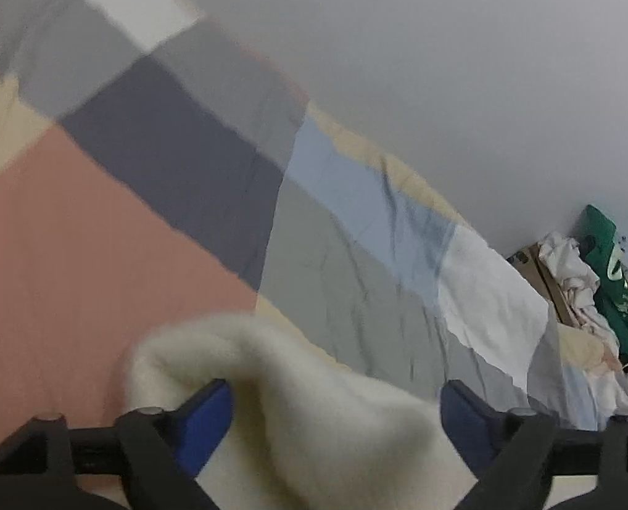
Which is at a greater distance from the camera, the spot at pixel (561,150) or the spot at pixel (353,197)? spot at pixel (561,150)
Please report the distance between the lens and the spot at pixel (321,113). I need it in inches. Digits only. 23.2
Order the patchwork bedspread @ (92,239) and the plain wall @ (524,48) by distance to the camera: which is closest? patchwork bedspread
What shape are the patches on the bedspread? The patches are rectangles and squares.
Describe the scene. A bedspread with large blocks of muted colours lies against a plain grey wall, with a fluffy cream-coloured fabric in front of it. Black gripper fingers with blue pads reach in from the bottom edge. At the far right are a cardboard box, some crumpled whitish material and something green.
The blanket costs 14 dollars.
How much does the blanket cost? The blanket costs 14 dollars.
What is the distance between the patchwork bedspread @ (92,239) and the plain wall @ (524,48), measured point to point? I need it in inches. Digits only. 39.4
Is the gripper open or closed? It is open.
